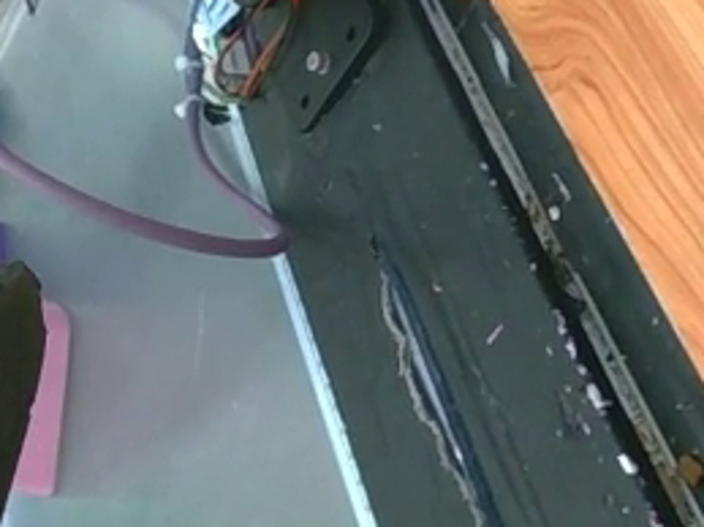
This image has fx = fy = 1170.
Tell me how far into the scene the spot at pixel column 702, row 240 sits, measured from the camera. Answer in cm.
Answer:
Approx. 33.3cm
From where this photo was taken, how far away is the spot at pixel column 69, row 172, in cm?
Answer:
Approx. 74.9cm
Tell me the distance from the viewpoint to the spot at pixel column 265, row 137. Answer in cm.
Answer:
Approx. 54.1cm
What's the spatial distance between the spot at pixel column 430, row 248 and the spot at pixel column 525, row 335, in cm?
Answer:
Approx. 6.1cm
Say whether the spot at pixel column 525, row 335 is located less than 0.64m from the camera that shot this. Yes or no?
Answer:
Yes
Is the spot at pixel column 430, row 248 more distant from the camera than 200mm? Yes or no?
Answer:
Yes
